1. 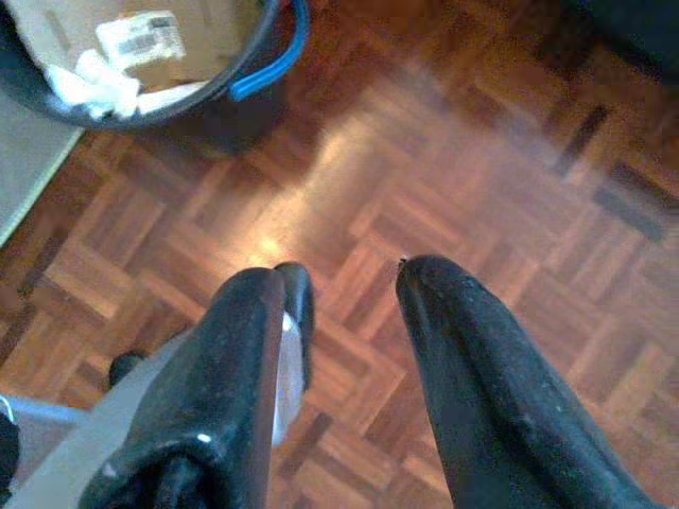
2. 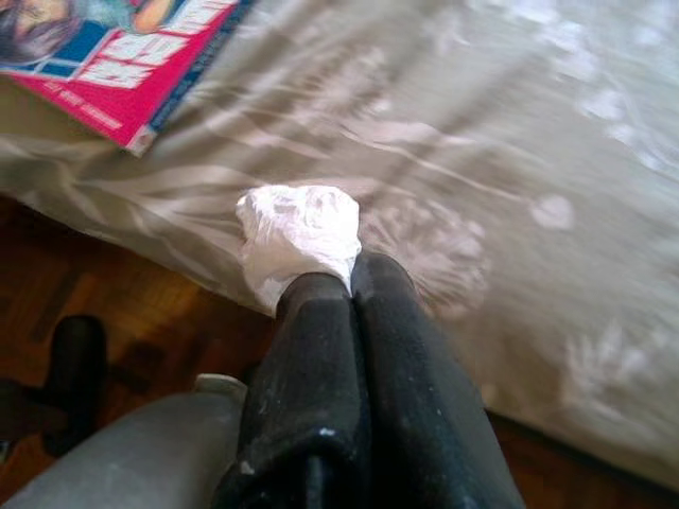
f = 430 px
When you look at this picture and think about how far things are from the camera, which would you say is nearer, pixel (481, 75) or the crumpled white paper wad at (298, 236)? The crumpled white paper wad at (298, 236).
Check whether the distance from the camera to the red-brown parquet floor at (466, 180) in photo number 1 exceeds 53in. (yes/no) No.
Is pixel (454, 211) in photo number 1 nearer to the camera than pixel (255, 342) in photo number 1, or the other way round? Pixel (255, 342) in photo number 1.
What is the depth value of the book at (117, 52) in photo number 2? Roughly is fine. 9in.
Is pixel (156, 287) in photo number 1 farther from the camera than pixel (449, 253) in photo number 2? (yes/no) Yes.
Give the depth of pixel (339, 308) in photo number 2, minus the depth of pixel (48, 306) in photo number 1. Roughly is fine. -24in.
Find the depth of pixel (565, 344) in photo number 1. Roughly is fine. 26in.
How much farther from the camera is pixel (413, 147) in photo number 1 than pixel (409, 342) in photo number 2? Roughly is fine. 23in.
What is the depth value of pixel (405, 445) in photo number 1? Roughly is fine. 26in.
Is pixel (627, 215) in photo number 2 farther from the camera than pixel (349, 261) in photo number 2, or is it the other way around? Pixel (627, 215) in photo number 2.
